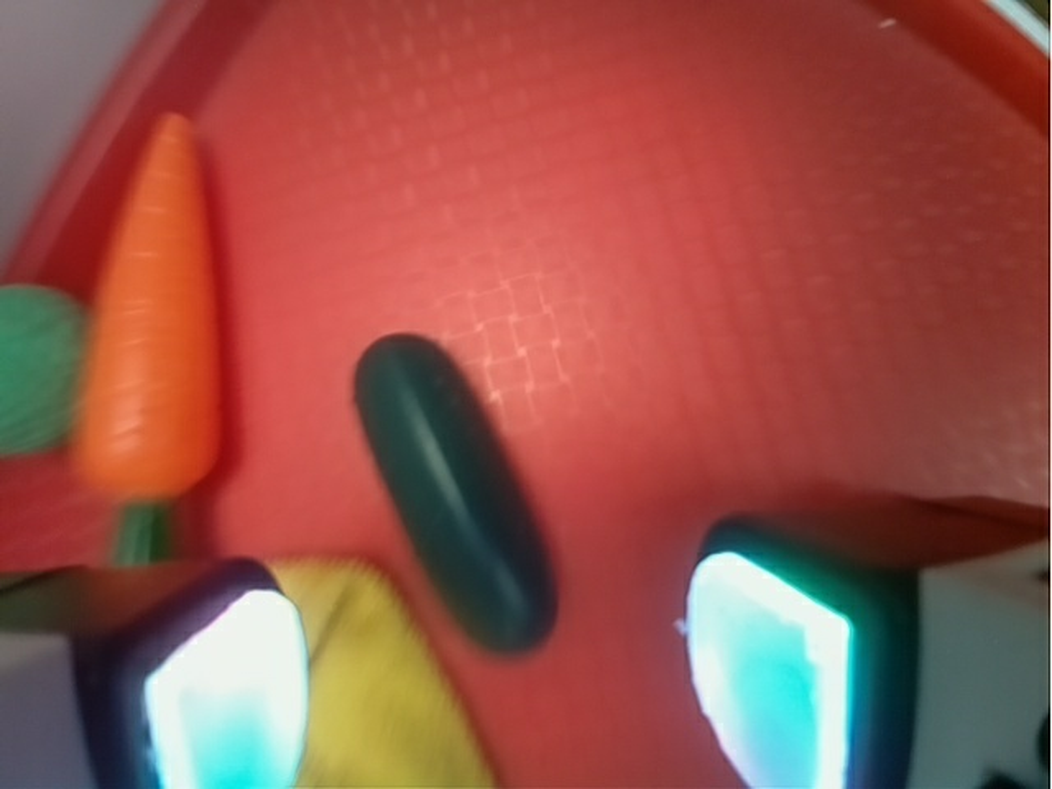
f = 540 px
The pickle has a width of 2.5 centimeters.
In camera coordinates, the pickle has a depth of 10.9 centimeters.
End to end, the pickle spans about 7.2 centimeters.
